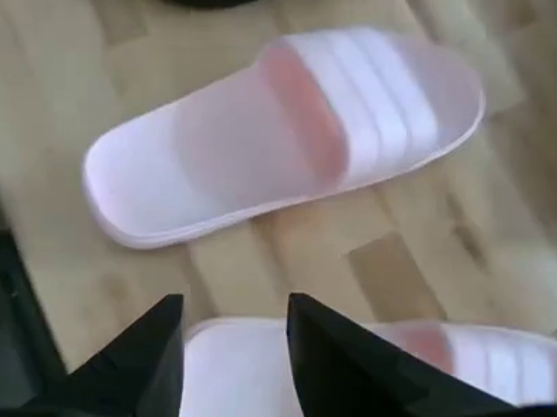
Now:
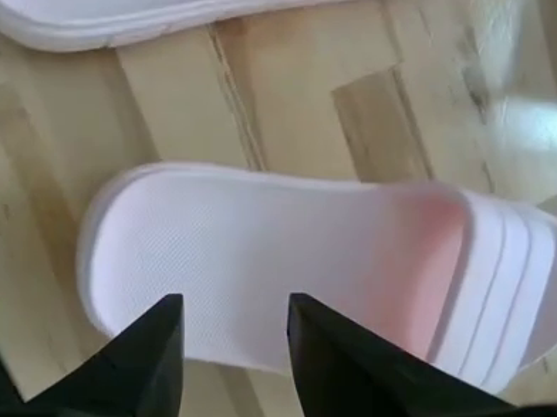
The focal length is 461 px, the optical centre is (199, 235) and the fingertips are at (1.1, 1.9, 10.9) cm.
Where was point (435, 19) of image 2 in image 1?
[421, 195]
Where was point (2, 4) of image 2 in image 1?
[115, 227]
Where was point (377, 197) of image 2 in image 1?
[389, 330]
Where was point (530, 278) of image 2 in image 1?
[529, 390]
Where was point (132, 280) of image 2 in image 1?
[204, 407]
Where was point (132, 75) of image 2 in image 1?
[198, 257]
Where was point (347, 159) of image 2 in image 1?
[363, 301]
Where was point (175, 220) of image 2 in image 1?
[232, 359]
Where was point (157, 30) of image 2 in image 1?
[211, 229]
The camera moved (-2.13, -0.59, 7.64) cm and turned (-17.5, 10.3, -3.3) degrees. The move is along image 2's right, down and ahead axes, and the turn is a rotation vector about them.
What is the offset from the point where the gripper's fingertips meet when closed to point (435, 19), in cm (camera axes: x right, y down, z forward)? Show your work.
In image 1: (421, 195)
Lens distortion: small
Corrected for the turn = (421, 195) rotated by (17.5, -10.3, 3.3) degrees = (343, 63)
Disparity in x = 343 - 435 = -92 px
Pixels from centre = 343 - 199 = 144 px
Depth = (focal length * move right - pixels from centre * move ahead) / disparity = (461 * (-2.13) - 144 * 7.64) / (-92) = (-981.93 - 1100.16) / (-92) = -2082.09 / (-92) = 22.6 cm
Right of the camera: about 11.7 cm
Down from the camera: about -10.8 cm
Offset = (right, down, depth) - fingertips = (11.7, -10.8, 22.6) - (1.1, 1.9, 10.9) = (10.6, -12.7, 11.7) cm
Is that point where the fingertips would close? no
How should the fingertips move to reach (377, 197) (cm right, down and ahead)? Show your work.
In image 1: (389, 330)
Lens distortion: small
Corrected for the turn = (389, 330) rotated by (17.5, -10.3, 3.3) degrees = (294, 194)
Disparity in x = 294 - 377 = -83 px
Pixels from centre = 294 - 199 = 95 px
Depth = (focal length * move right - pixels from centre * move ahead) / disparity = (461 * (-2.13) - 95 * 7.64) / (-83) = (-981.93 - 725.8) / (-83) = -1707.73 / (-83) = 20.6 cm
Right of the camera = (x - centre x) * depth / focal length = (377 - 199) * 20.6 / 461 = 8.0 cm
Down from the camera = (y - centre y) * depth / focal length = (197 - 235) * 20.6 / 461 = -1.7 cm
Offset = (right, down, depth) - fingertips = (8.0, -1.7, 20.6) - (1.1, 1.9, 10.9) = (6.9, -3.6, 9.7) cm
Is that point where the fingertips would close? no
